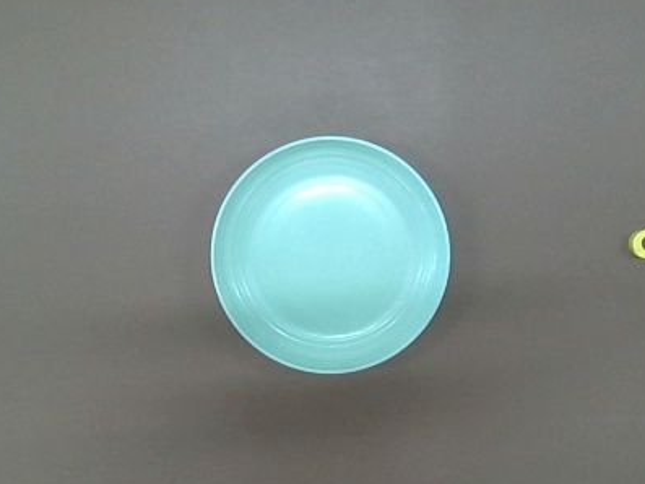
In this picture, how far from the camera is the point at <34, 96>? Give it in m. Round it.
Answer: 0.53 meters
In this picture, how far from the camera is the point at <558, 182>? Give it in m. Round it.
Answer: 0.54 meters
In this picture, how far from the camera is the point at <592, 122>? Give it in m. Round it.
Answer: 0.53 meters
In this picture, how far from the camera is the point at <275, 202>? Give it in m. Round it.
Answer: 0.53 meters
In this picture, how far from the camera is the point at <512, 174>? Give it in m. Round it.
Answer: 0.54 meters
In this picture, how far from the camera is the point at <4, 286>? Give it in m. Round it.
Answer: 0.55 meters
